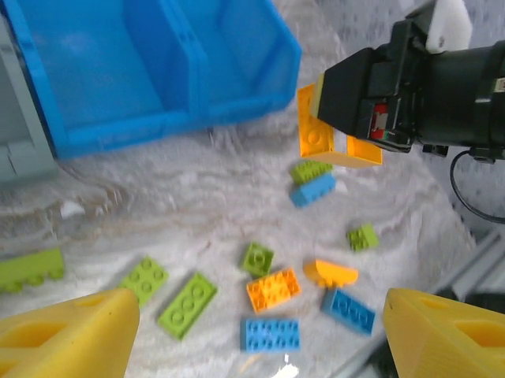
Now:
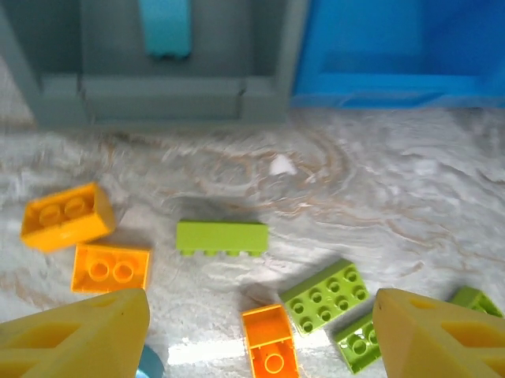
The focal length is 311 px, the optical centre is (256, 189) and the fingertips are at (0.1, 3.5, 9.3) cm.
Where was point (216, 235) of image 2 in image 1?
[10, 268]
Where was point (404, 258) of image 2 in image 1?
[196, 243]
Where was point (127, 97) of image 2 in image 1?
out of view
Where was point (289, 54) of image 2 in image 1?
[35, 123]
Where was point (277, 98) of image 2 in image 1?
[42, 154]
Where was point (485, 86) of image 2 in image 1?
[190, 113]
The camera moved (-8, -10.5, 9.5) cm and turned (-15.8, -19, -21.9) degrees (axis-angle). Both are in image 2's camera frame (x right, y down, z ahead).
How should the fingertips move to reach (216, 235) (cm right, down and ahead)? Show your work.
In image 1: (10, 268)
Lens distortion: small
With the camera's turn undone = (10, 268) rotated by (15.8, 19, 21.9) degrees = (150, 113)
Disparity in y = 113 - 235 = -122 px
Pixels from centre = 113 - 189 = -76 px
Depth = (focal length × move down - pixels from centre × move ahead) / disparity = (311 × (-10.5) - (-76) × 9.5) / (-122) = (-3265.5 - (-722)) / (-122) = -2543.5 / (-122) = 20.8 cm
Right of the camera = (x - centre x) × depth / focal length = (216 - 256) × 20.8 / 311 = -2.7 cm
Down from the camera = (y - centre y) × depth / focal length = (235 - 189) × 20.8 / 311 = 3.1 cm
From the fingertips = (right, down, depth) - fingertips = (-2.7, 3.1, 20.8) - (0.1, 3.5, 9.3) = (-2.8, -0.4, 11.5) cm
Between the fingers? no
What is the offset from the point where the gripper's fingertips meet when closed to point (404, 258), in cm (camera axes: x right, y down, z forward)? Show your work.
In image 1: (196, 243)
Lens distortion: small
With the camera's turn undone = (196, 243) rotated by (15.8, 19, 21.9) degrees = (299, 151)
Disparity in y = 151 - 258 = -107 px
Pixels from centre = 151 - 189 = -38 px
Depth = (focal length × move down - pixels from centre × move ahead) / disparity = (311 × (-10.5) - (-38) × 9.5) / (-107) = (-3265.5 - (-361)) / (-107) = -2904.5 / (-107) = 27.1 cm
Right of the camera ≈ 13.1 cm
Down from the camera ≈ 6.1 cm
From the fingertips = (right, down, depth) - fingertips = (13.1, 6.1, 27.1) - (0.1, 3.5, 9.3) = (13.0, 2.6, 17.8) cm
Between the fingers? no
